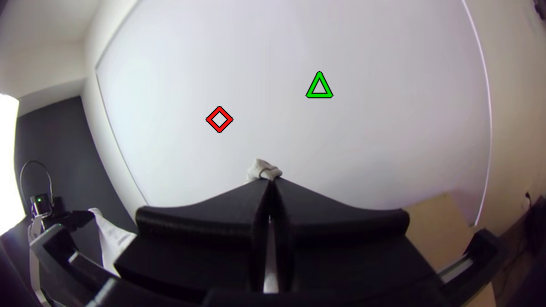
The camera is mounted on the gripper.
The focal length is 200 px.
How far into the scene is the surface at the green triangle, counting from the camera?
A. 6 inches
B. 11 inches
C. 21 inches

C.

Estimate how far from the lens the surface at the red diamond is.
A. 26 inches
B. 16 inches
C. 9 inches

A.

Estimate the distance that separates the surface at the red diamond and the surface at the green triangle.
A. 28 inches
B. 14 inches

B.

